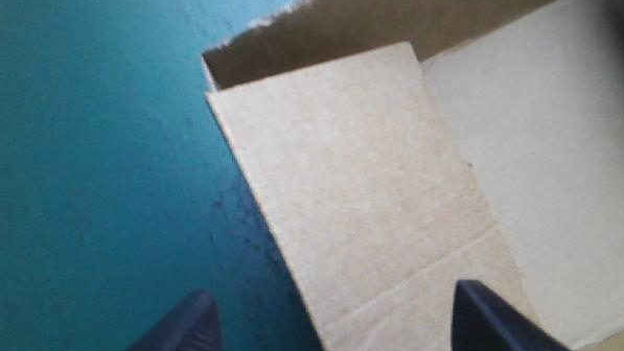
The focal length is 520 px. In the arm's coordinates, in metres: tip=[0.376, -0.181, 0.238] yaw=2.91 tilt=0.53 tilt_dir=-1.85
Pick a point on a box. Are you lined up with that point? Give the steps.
Box: at (437, 123)
Spot straight below the gripper: (330, 307)
Offset right in the picture: about 0.046 m
Offset up in the picture: about 0.070 m
Picture right, in the arm's axes = (cos(yaw), sin(yaw)) = (cos(2.91), sin(2.91)) = (-0.973, 0.230)
Picture up, in the arm's axes = (-sin(yaw), cos(yaw)) = (-0.230, -0.973)
Move = offset right * picture right + offset up * picture up = 0.046 * (-0.973, 0.230) + 0.070 * (-0.230, -0.973) = (-0.061, -0.058) m
Goal = tip + move = (0.376, -0.181) + (-0.061, -0.058) = (0.315, -0.239) m
Length of the move = sqrt((-0.061)^2 + (-0.058)^2) = 0.084 m
Lined up (within 0.02 m)? 0.084 >= 0.02, so no
